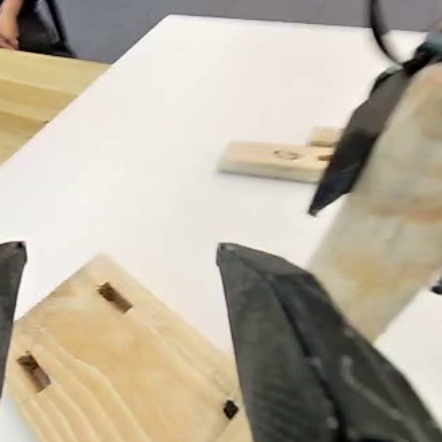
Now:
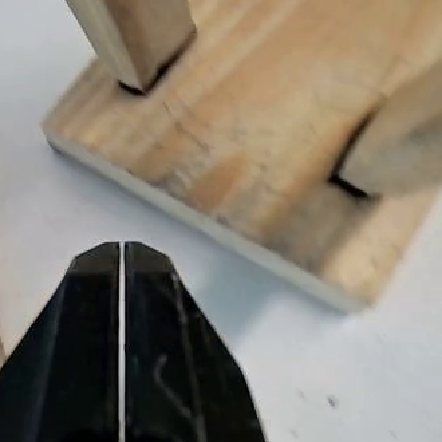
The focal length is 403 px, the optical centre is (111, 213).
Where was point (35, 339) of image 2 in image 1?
on the gripper
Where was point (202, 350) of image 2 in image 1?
on the gripper
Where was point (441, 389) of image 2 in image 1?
out of view
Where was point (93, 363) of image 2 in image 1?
on the gripper
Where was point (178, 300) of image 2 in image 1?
on the gripper
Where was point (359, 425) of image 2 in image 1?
out of view
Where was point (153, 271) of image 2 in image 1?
on the gripper
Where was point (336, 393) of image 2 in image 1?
out of view
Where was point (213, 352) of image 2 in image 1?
on the gripper
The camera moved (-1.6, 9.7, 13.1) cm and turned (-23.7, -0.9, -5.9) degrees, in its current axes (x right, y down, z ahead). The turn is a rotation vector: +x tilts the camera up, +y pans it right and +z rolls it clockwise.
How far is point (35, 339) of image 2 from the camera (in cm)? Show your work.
Match in image 1: it moves with the camera, so can't triangulate
Estimated depth ≈ 6.6 cm
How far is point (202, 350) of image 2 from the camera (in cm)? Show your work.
Match in image 1: it moves with the camera, so can't triangulate
Estimated depth ≈ 6.4 cm
